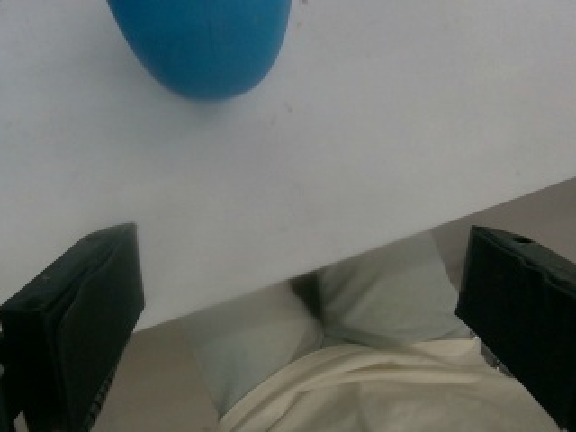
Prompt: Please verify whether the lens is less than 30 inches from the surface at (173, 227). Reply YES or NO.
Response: YES

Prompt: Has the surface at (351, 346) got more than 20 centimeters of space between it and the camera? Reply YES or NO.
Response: YES

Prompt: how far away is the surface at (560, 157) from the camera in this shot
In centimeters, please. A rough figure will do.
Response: approx. 32 centimeters

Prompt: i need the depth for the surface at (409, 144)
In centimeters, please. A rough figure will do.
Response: approx. 29 centimeters

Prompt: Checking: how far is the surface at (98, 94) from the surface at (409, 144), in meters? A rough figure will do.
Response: approx. 0.22 meters

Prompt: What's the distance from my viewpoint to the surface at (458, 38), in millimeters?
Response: approx. 277 millimeters

